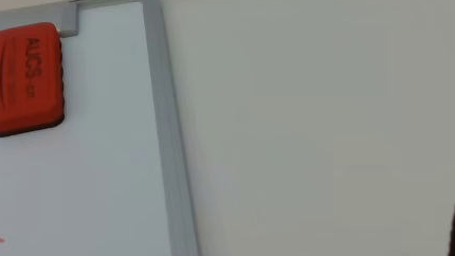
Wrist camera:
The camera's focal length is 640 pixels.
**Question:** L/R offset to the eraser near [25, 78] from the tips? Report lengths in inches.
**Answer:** The left/right displacement of the eraser near [25, 78] relative to the tool tip is 5.1 inches left.

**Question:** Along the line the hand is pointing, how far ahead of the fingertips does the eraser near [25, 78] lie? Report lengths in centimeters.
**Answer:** Ignoring sideways offset, the eraser near [25, 78] is ahead of the fingertips along the approach axis by 37.5 centimeters.

